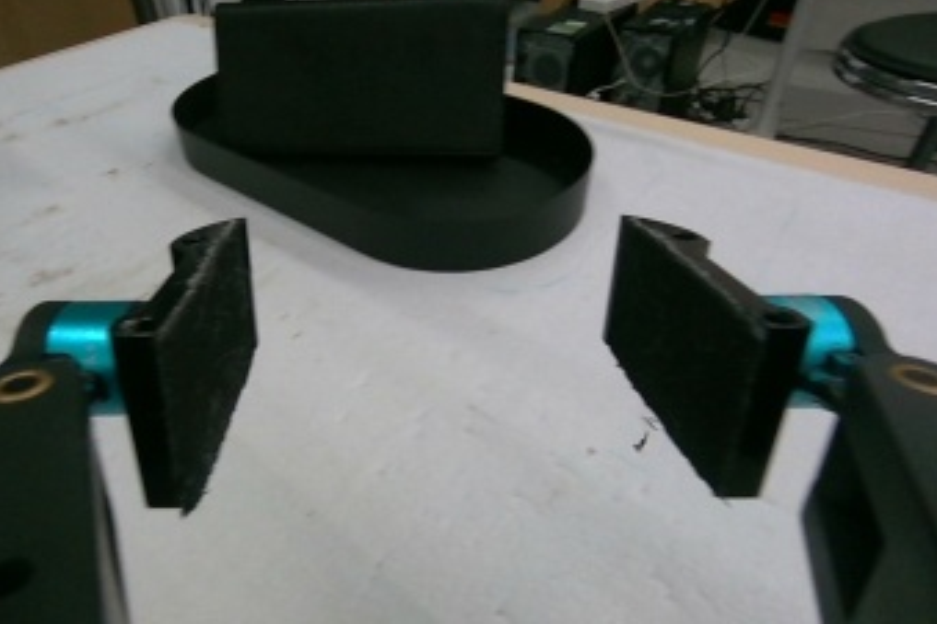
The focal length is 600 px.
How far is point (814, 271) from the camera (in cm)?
27.8
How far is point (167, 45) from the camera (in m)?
0.630
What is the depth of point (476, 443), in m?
0.216
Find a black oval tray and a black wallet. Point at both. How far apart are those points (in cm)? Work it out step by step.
Black oval tray: at (421, 200), depth ≈ 34.7 cm
Black wallet: at (352, 75), depth ≈ 36.9 cm
Gap across the image ≈ 9.0 cm
Depth gap = 36.9 - 34.7 = 2.2 cm
Distance = sqrt(gap across the image^2 + depth gap^2) = sqrt(9.0^2 + 2.2^2) = 9.3 cm
